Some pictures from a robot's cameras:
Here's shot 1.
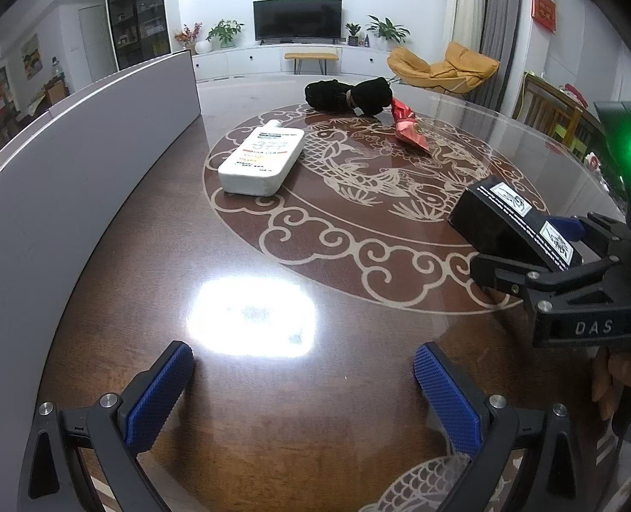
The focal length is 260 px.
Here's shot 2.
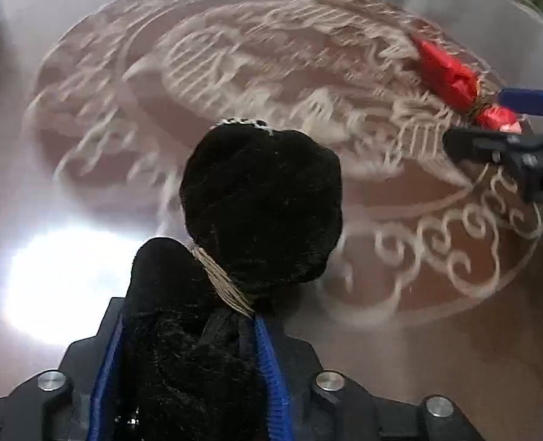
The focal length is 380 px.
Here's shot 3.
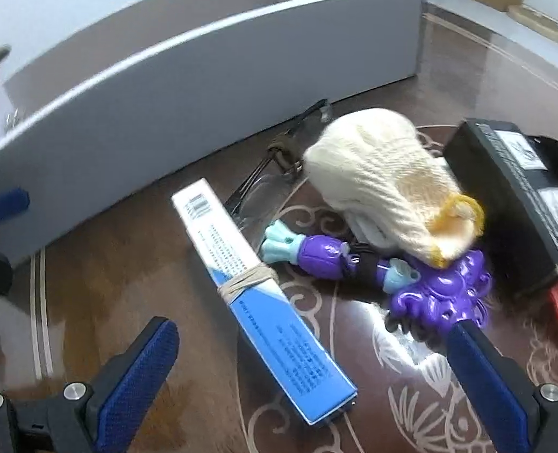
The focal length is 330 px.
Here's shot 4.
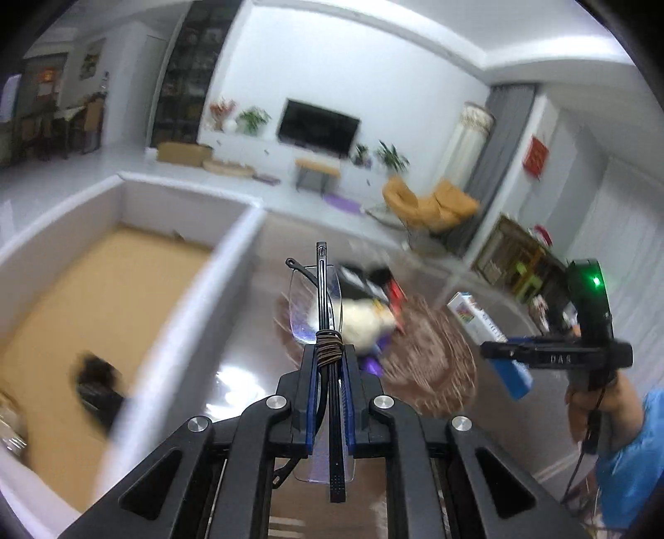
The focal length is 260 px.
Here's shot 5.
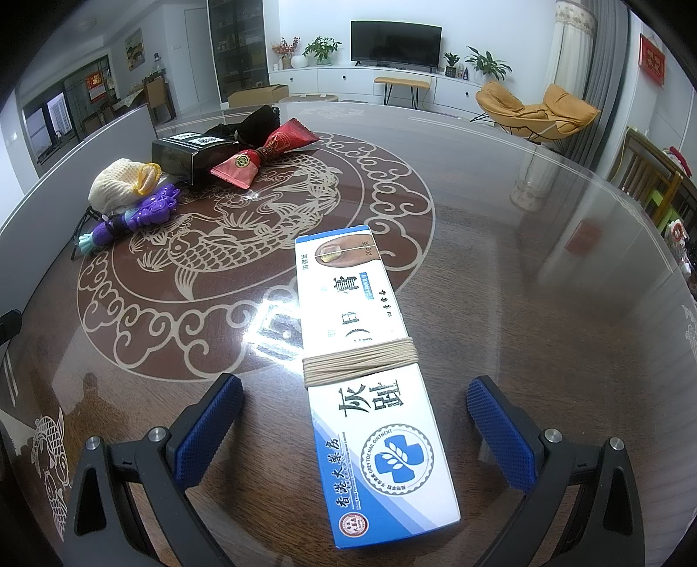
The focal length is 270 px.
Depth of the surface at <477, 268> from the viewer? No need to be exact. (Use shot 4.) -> 2374 mm
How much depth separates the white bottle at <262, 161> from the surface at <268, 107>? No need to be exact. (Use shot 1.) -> 123 mm
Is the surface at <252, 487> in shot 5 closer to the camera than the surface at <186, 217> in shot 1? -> yes
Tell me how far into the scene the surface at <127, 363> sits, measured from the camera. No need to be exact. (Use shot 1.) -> 91 mm
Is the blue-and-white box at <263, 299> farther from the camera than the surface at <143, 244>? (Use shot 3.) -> no
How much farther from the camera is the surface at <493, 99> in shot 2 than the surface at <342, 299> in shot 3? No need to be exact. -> 72 mm
